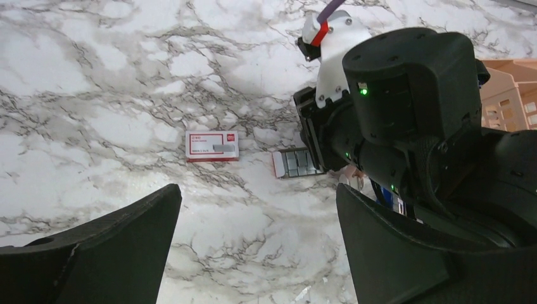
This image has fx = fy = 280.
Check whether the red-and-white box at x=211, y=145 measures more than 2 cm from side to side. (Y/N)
Y.

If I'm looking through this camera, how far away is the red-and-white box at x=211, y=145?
Roughly 35.6 cm.

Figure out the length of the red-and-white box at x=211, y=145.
Roughly 6.6 cm.

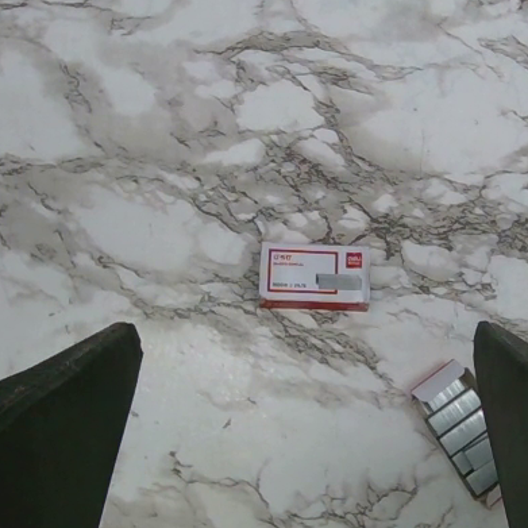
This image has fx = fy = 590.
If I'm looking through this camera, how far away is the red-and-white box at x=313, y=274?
Roughly 36.0 cm.

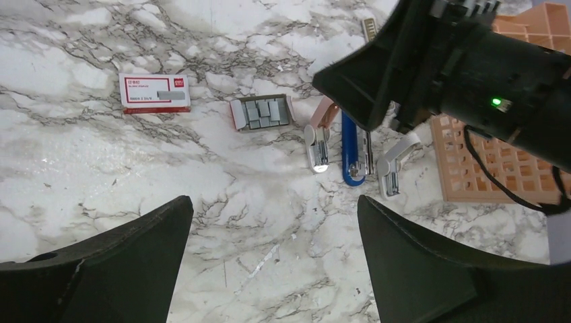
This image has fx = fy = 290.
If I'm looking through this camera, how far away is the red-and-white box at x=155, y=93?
Roughly 30.7 cm.

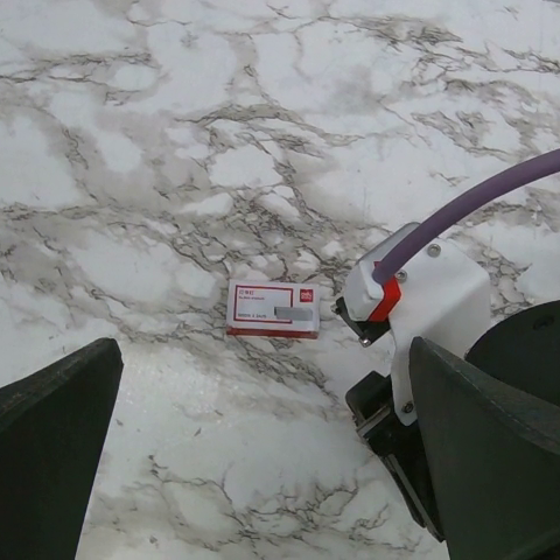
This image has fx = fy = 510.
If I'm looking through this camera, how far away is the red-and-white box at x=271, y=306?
Roughly 37.1 cm.

